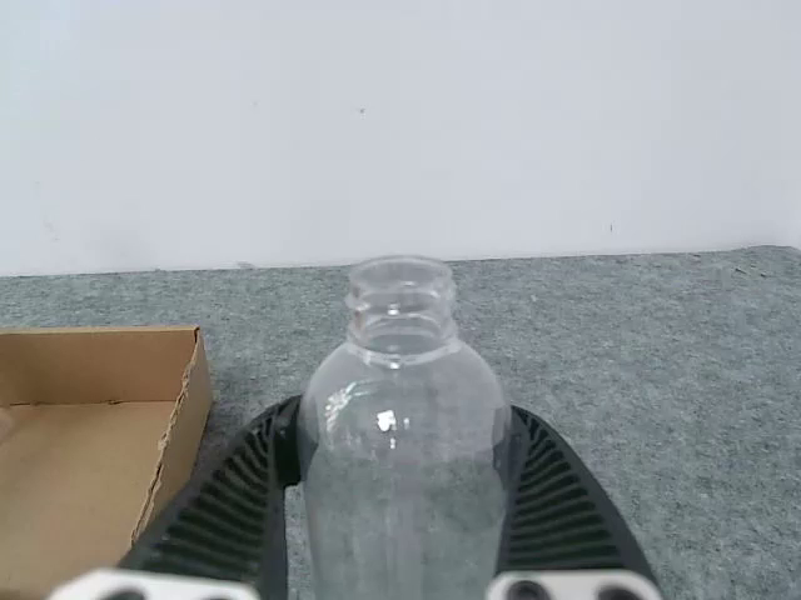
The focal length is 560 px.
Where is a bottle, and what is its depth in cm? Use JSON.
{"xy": [404, 418], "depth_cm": 10.8}
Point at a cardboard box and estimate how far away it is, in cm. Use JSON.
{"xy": [109, 403], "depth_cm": 34.9}
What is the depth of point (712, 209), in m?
0.537
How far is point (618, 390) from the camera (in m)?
0.384
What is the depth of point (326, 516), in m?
0.117
